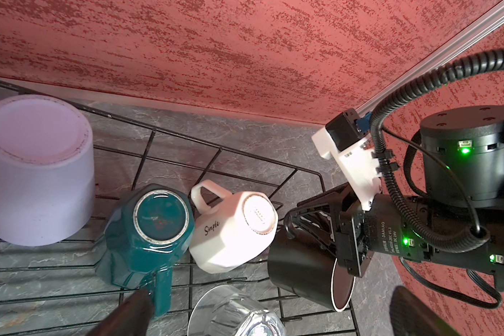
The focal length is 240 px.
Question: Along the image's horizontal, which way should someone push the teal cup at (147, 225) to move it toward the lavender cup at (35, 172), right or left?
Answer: left

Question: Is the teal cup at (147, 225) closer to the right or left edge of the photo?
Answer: left

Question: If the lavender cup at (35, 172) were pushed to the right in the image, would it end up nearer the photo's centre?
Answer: yes

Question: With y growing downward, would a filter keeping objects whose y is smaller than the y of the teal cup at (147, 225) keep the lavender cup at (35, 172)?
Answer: yes

